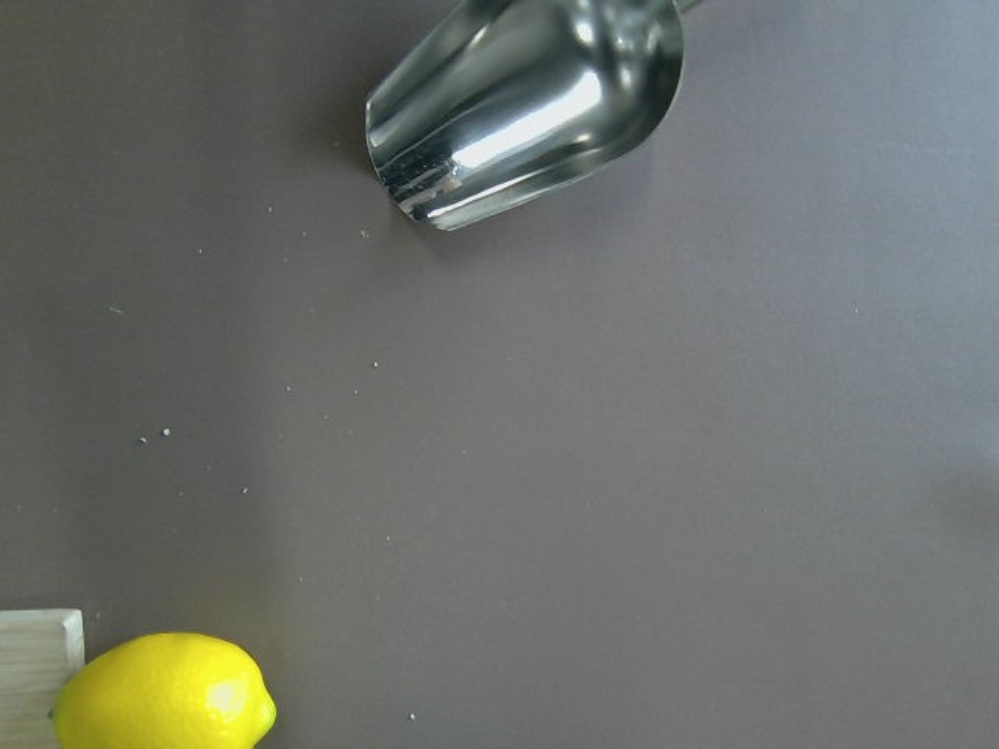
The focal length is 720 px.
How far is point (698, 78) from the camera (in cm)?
36.1
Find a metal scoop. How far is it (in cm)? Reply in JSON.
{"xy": [522, 94], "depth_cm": 32.4}
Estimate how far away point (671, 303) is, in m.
0.369
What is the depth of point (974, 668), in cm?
41.0
